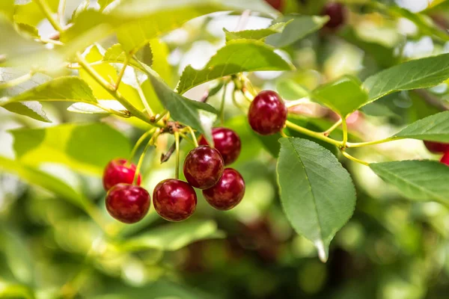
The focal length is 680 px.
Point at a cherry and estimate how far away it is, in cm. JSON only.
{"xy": [127, 202], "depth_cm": 30.6}
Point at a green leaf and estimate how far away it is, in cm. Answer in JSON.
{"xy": [314, 191], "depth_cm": 27.0}
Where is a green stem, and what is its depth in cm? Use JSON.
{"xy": [313, 134], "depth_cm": 30.6}
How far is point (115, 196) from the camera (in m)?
0.31
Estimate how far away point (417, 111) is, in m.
0.39
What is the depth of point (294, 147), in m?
0.28
